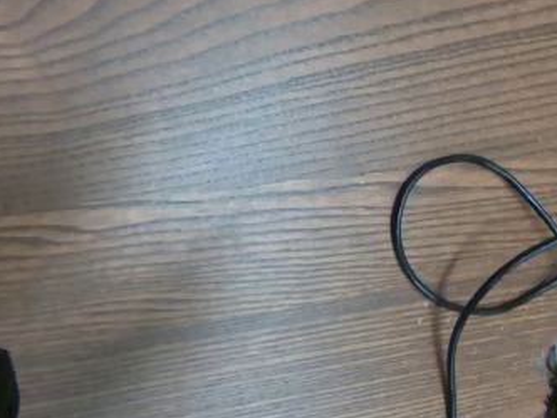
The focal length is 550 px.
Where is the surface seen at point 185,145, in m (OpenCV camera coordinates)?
(-0.052, -0.036, 0.305)

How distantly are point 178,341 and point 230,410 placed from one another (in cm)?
5.0

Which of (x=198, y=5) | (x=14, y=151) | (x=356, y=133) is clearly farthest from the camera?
(x=356, y=133)

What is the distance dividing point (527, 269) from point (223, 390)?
0.215 metres

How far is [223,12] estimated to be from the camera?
310 mm

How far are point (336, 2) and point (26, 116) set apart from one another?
0.189 meters

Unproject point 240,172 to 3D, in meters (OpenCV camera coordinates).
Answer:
(-0.022, -0.021, 0.313)

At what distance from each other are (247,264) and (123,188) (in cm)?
8.1

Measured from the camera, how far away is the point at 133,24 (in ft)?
0.975

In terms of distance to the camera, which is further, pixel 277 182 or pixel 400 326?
pixel 400 326

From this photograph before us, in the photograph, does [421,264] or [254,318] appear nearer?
[254,318]

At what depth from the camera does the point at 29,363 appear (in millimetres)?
286

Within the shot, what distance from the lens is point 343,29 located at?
0.329 m

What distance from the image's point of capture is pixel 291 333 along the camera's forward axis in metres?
0.322

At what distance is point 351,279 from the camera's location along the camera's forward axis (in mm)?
332

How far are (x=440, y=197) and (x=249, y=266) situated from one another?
131mm

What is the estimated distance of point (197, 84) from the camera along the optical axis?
0.306 meters

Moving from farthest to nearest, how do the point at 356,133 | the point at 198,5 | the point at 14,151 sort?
1. the point at 356,133
2. the point at 198,5
3. the point at 14,151

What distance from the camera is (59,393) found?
29.0 centimetres

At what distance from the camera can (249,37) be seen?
0.314 metres

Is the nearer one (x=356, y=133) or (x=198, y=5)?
(x=198, y=5)

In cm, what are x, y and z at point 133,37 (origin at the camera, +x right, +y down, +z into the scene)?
(-7.9, -9.4, 29.7)

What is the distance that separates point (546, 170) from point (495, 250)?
0.223 ft
